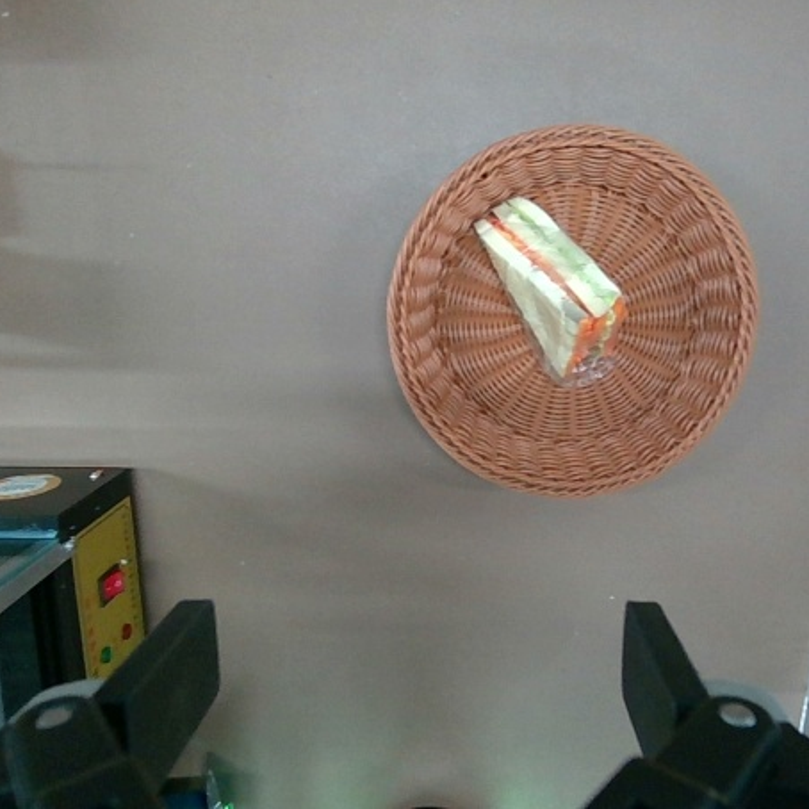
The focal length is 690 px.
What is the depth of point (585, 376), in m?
0.601
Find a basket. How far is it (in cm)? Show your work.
Location: (439, 348)
Edge pixels: (535, 492), (608, 127)
Size in pixels = sqrt((608 - 535)**2 + (492 - 127)**2) = 372 px
Real size ~ 29.3 cm
Distance = focal length * real size / size in pixels = 690 * 29.3 / 372 = 54.3 cm
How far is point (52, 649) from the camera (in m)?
0.523
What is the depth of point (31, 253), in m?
0.587
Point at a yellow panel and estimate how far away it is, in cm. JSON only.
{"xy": [107, 597], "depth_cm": 57.6}
